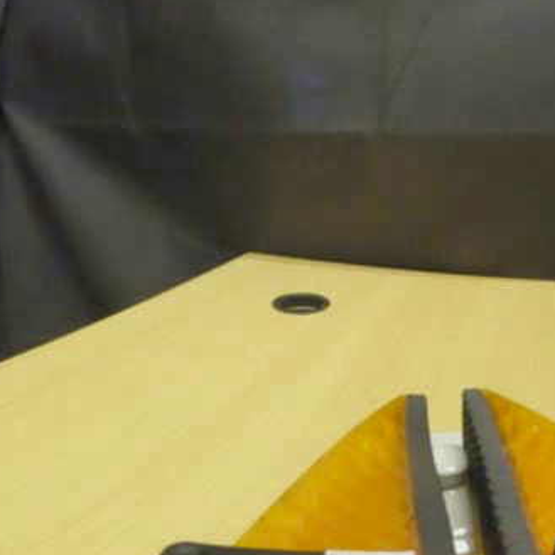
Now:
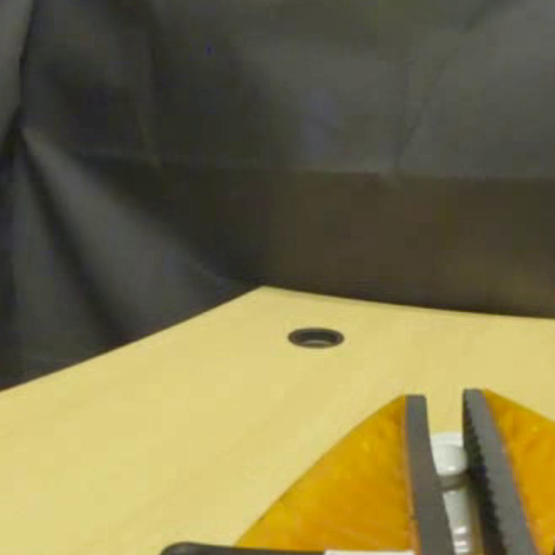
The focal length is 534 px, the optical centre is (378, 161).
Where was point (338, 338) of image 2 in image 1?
[324, 303]
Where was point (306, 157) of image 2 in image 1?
[288, 120]
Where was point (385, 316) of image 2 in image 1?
[371, 280]
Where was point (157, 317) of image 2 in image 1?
[142, 287]
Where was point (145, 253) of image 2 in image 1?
[129, 223]
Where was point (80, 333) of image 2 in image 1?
[65, 306]
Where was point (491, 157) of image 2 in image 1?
[477, 115]
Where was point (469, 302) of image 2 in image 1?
[459, 264]
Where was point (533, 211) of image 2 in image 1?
[521, 170]
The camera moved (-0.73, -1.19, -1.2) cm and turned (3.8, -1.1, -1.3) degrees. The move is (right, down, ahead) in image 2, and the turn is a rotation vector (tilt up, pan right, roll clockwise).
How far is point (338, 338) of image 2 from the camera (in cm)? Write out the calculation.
In image 1: (324, 303)
Lens distortion: too large to triangulate
Depth ~ 54.3 cm
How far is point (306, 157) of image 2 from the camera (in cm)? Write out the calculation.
In image 1: (288, 120)
Lens distortion: too large to triangulate
Depth ~ 65.7 cm
